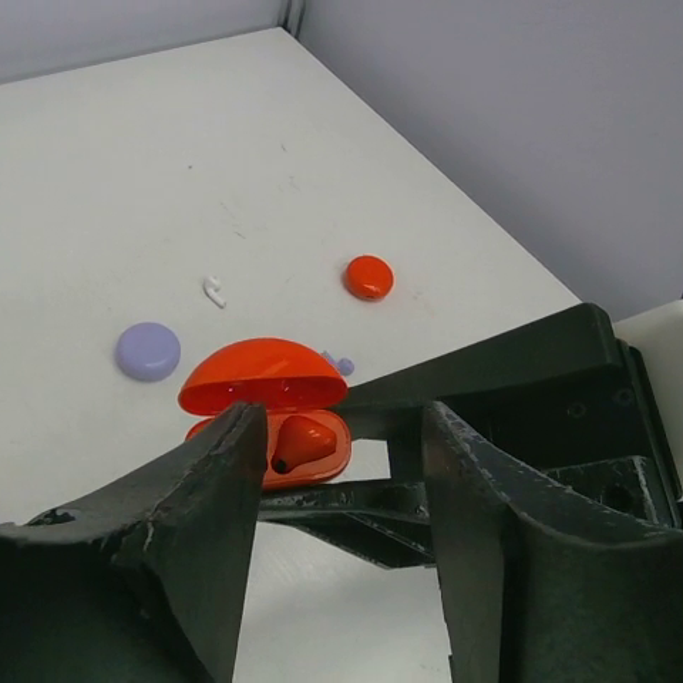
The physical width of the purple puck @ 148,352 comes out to 0.049 metres.
